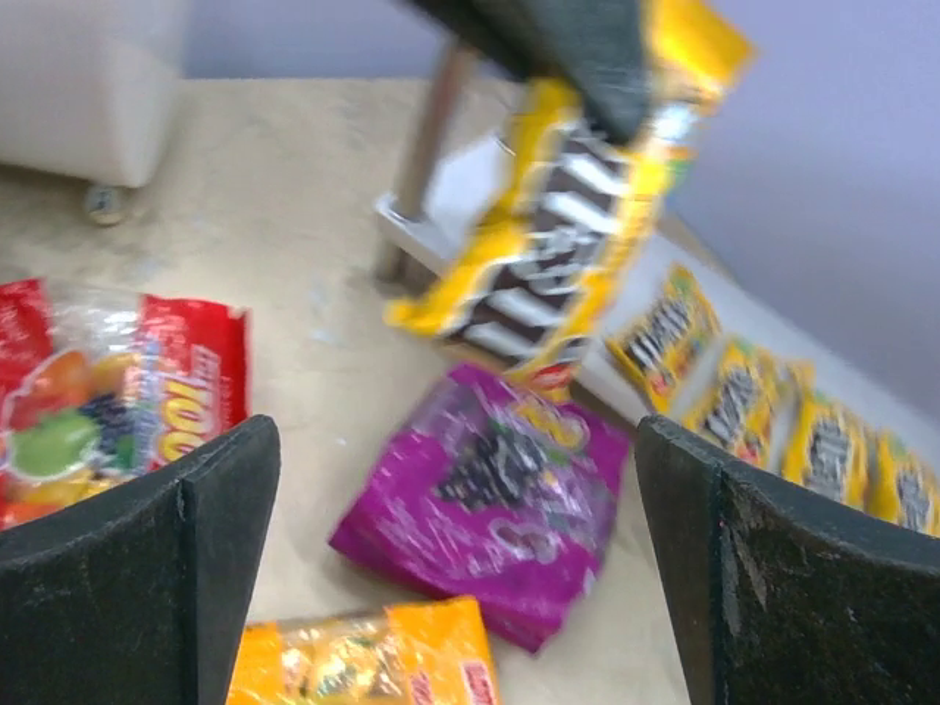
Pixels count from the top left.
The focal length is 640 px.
**If this photo were rotated a quarter turn clockwise, which part would the red bag at pixel 65,382 end up in, bottom or top?**
Top.

**Should a centred tool travel towards or away from the left side of the frame to grab the red bag at pixel 65,382?**
Towards.

